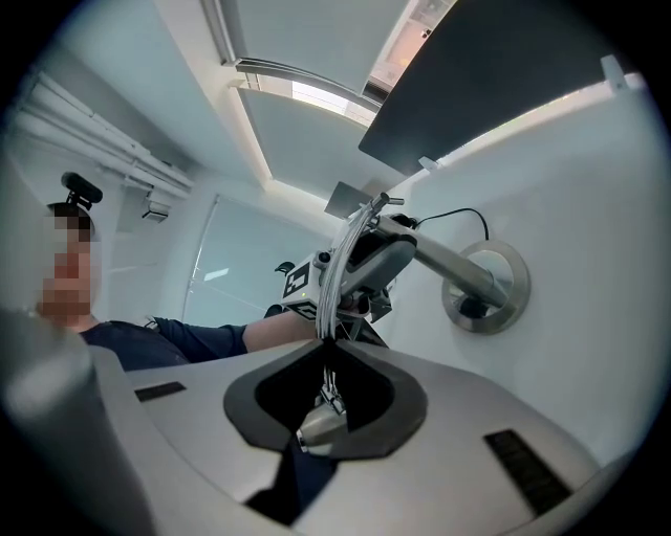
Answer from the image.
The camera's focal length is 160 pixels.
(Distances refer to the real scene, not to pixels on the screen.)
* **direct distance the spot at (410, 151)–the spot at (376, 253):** 50.2cm
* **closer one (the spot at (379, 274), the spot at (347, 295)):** the spot at (379, 274)
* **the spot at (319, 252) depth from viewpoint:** 21.7cm
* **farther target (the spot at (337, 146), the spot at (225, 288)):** the spot at (225, 288)
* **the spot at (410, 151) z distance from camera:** 42.8cm
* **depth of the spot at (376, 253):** 15.4cm
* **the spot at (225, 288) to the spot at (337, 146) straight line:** 202.5cm
